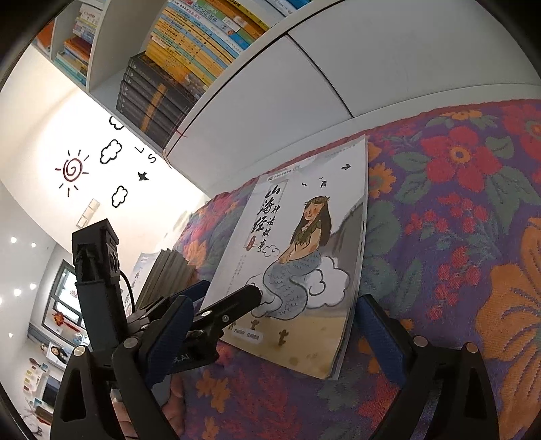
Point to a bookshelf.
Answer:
(176, 64)

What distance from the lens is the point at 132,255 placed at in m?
1.345

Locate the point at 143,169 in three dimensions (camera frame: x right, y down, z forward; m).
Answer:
(-1.090, -0.583, 1.436)

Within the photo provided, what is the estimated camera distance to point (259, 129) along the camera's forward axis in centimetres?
36.5

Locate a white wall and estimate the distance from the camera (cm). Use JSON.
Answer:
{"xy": [101, 169], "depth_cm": 117.6}

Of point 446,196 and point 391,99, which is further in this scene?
point 391,99

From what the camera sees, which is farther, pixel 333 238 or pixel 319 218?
pixel 319 218

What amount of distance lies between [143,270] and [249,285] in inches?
9.02

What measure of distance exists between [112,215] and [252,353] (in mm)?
1675

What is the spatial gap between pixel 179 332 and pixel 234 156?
1.430 feet

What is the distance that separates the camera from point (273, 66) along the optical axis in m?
0.241

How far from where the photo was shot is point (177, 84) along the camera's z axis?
1.123 ft

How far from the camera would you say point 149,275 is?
243 mm

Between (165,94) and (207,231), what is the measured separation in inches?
13.75

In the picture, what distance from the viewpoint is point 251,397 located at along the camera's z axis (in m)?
0.116

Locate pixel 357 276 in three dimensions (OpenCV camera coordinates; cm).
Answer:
(5.1, 2.2, 11.7)

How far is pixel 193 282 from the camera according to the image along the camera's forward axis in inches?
11.05

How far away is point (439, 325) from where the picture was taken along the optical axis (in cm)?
7.1

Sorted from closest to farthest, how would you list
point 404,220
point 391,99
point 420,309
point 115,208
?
point 420,309, point 404,220, point 391,99, point 115,208
